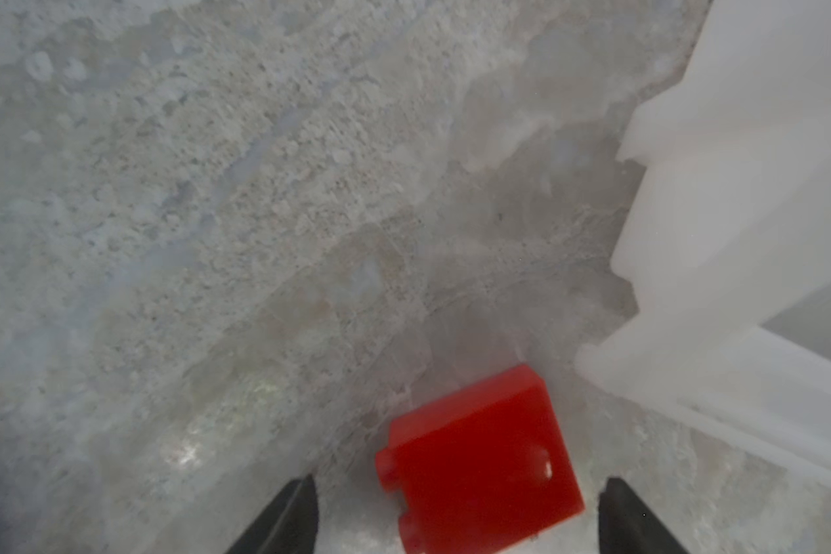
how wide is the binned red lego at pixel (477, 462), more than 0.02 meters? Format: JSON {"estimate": true}
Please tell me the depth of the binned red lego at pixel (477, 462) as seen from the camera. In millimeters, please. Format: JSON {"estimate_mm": 102}
